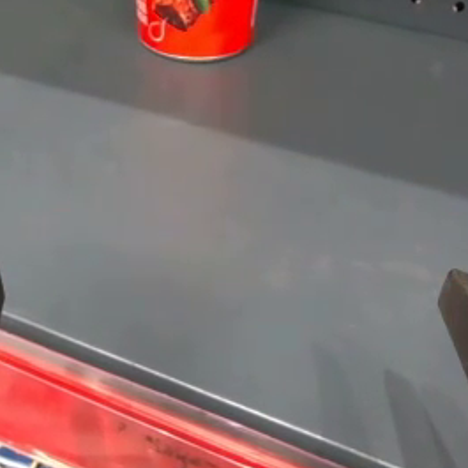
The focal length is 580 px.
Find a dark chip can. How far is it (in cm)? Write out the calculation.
Position in the image: (193, 18)
Edge pixels: (138, 23), (253, 23)
Size in the image = 253 − 138 = 115 px
Actual size ≈ 5.8 cm
Distance = focal length × actual size ÷ size in the image = 580 × 5.8 ÷ 115 = 29.3 cm
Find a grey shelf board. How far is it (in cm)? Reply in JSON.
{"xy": [225, 212], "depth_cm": 22.2}
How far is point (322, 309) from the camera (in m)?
0.19
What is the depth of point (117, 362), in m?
0.18
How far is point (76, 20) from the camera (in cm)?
30.9
